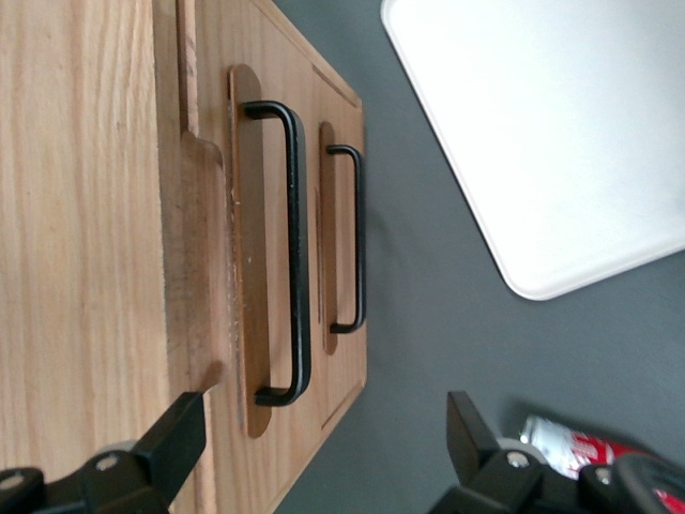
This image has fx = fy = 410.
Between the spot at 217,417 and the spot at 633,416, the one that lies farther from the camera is the spot at 633,416.
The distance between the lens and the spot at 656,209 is 40.2 cm.
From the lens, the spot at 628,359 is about 42.1 cm away.
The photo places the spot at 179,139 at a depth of 18.7 cm.
